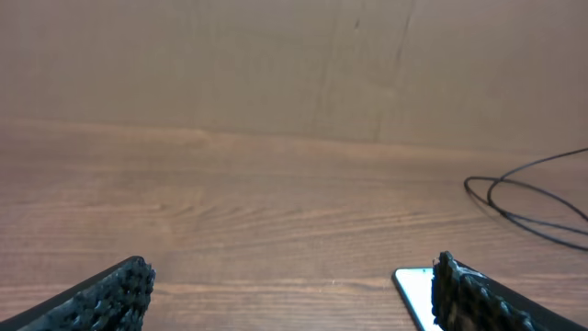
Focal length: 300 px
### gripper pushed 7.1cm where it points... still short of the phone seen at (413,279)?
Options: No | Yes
Yes

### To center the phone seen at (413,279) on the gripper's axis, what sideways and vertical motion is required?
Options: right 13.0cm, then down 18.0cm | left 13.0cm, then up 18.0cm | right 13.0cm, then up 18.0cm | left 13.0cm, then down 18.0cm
right 13.0cm, then down 18.0cm

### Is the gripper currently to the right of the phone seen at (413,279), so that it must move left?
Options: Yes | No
No

